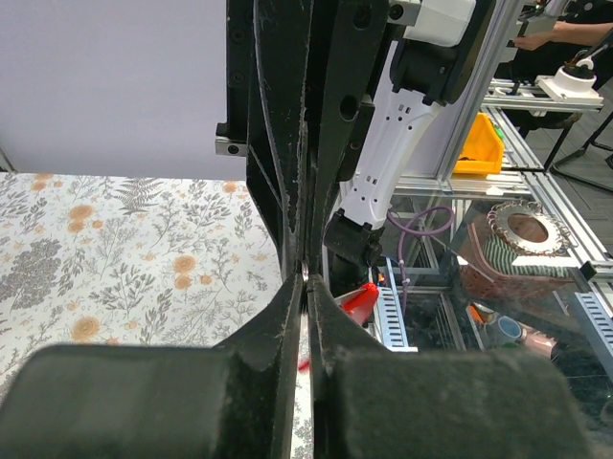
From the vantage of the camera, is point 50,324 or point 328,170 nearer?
point 328,170

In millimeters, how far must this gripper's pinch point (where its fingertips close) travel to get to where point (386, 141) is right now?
405

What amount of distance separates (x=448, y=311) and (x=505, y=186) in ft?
1.409

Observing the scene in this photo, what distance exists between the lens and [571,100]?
3.909 feet

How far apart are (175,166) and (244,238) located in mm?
291

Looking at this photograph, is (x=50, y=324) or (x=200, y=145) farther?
(x=200, y=145)

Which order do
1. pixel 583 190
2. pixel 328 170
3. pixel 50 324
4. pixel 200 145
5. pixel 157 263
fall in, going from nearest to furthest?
pixel 328 170, pixel 50 324, pixel 157 263, pixel 200 145, pixel 583 190

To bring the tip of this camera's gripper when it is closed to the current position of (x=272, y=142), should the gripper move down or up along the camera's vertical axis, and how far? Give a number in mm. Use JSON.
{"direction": "up", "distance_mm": 55}

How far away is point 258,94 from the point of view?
0.164 m

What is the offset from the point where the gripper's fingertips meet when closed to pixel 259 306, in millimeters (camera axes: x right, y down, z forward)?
(-79, 101, 472)

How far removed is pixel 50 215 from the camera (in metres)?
0.736

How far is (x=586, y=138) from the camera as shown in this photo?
2802mm

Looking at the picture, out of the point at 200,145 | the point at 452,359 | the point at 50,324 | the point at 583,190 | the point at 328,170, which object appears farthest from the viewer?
the point at 583,190

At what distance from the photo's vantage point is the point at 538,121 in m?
1.408

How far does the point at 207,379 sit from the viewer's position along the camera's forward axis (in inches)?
1.30

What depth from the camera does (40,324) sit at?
22.56 inches

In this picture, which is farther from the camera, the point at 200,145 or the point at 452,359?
the point at 200,145

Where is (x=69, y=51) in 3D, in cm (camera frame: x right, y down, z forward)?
(-44.6, -34.2, 68.6)

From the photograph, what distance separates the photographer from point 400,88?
1.588ft

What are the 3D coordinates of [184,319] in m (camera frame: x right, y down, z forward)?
(-0.200, 0.137, 0.595)

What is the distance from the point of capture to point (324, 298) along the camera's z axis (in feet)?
0.372

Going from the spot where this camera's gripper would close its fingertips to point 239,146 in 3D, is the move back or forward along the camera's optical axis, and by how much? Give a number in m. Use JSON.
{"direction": "forward", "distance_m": 0.051}

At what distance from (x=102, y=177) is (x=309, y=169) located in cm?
82.1

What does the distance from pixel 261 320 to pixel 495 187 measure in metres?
0.933

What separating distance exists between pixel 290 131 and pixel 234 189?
2.278ft

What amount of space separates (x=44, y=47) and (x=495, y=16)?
2.689ft

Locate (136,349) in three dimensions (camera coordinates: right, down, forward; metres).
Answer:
(-0.016, 0.011, 0.035)
